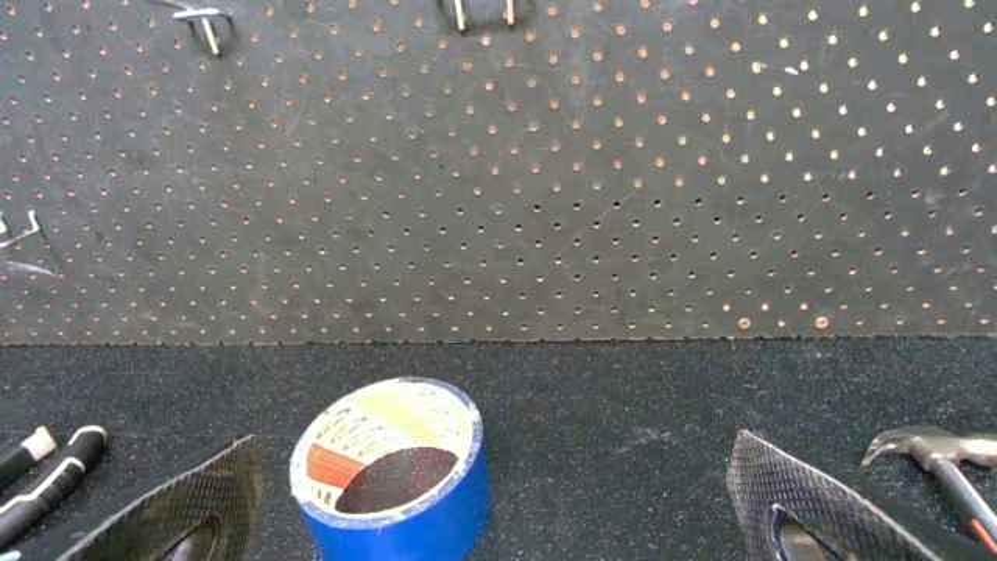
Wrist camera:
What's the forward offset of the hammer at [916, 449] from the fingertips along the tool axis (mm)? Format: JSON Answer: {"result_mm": 117}
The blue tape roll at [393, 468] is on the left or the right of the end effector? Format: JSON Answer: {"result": "left"}
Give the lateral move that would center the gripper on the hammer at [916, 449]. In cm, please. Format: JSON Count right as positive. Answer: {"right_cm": 21.0}
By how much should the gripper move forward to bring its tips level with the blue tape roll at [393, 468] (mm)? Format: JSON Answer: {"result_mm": 130}
